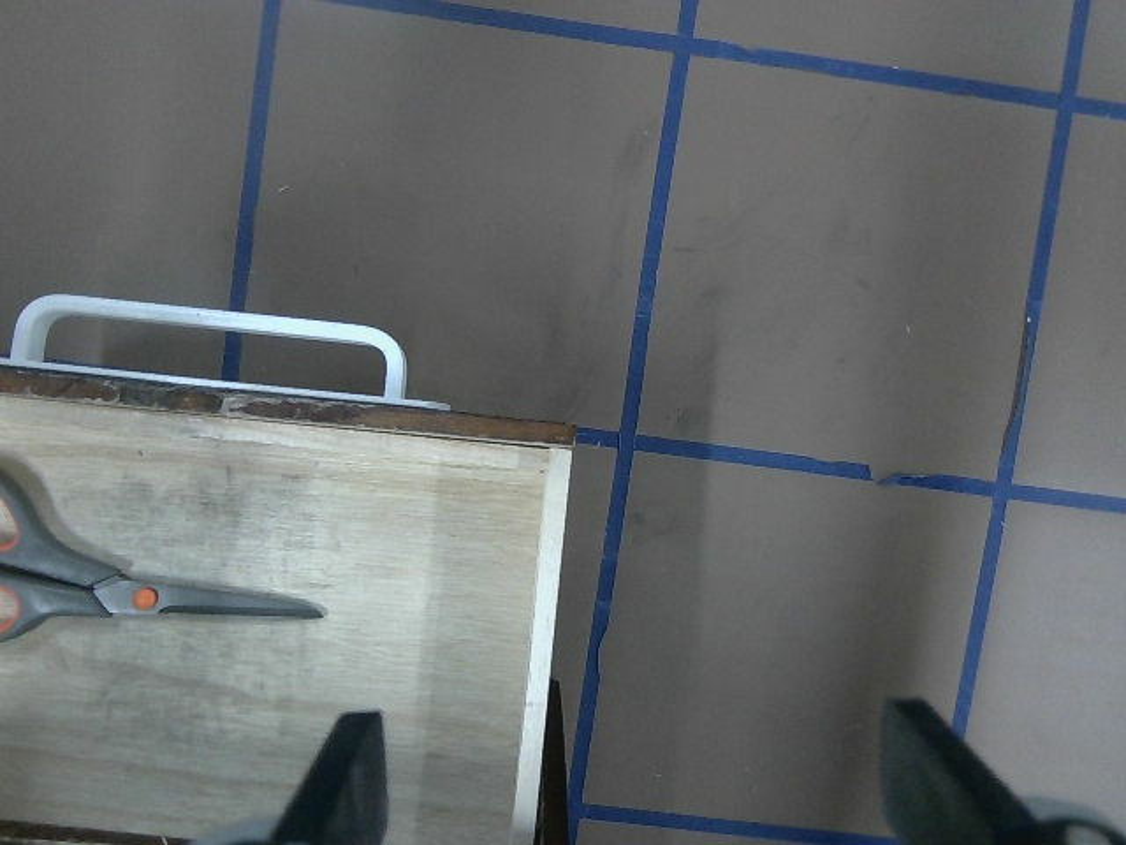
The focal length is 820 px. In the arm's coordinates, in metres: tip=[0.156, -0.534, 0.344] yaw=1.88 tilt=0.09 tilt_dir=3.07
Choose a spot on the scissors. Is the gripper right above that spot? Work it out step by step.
Scissors: pixel (48, 580)
Going straight down, the gripper lands at: (573, 508)
Offset right in the image ≈ -0.244 m
Offset up in the image ≈ -0.012 m
Image right, in the arm's axes = (cos(yaw), sin(yaw)) = (cos(1.88), sin(1.88)) = (-0.304, 0.953)
Image up, in the arm's axes = (-sin(yaw), cos(yaw)) = (-0.953, -0.304)
Move = offset right × image right + offset up × image up = -0.244 × (-0.304, 0.953) + (-0.012) × (-0.953, -0.304) = (0.086, -0.229) m
Goal = tip + move = (0.156, -0.534) + (0.086, -0.229) = (0.242, -0.763) m
Length of the move = √(0.086² + (-0.229)²) = 0.245 m
Lined up (within 0.02 m)? 0.245 ≥ 0.02, so no
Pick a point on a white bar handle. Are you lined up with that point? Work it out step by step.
White bar handle: pixel (44, 312)
Going straight down, the gripper lands at: (573, 508)
Offset right in the image ≈ -0.227 m
Offset up in the image ≈ 0.107 m
Image right, in the arm's axes = (cos(yaw), sin(yaw)) = (cos(1.88), sin(1.88)) = (-0.304, 0.953)
Image up, in the arm's axes = (-sin(yaw), cos(yaw)) = (-0.953, -0.304)
Move = offset right × image right + offset up × image up = -0.227 × (-0.304, 0.953) + 0.107 × (-0.953, -0.304) = (-0.033, -0.249) m
Goal = tip + move = (0.156, -0.534) + (-0.033, -0.249) = (0.123, -0.783) m
Length of the move = √((-0.033)² + (-0.249)²) = 0.251 m
Lined up (within 0.02 m)? 0.251 ≥ 0.02, so no
